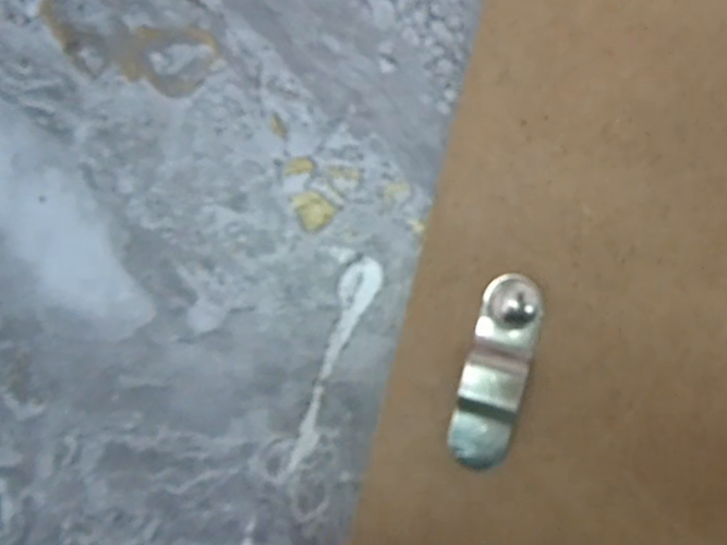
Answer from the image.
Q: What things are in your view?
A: A metal clip, a brown board, a grey marbled surface.
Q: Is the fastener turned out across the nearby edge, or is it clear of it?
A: It is clear of the edge, turned roughly alongside it.
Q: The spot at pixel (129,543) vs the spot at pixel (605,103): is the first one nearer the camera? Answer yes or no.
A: No.
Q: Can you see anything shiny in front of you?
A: Yes, there is a shiny piece of metal.
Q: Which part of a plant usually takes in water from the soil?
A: The roots usually take in water from the soil.
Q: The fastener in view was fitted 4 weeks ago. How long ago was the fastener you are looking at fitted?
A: It was fitted 4 weeks ago.
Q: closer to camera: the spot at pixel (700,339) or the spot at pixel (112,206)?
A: The spot at pixel (700,339).
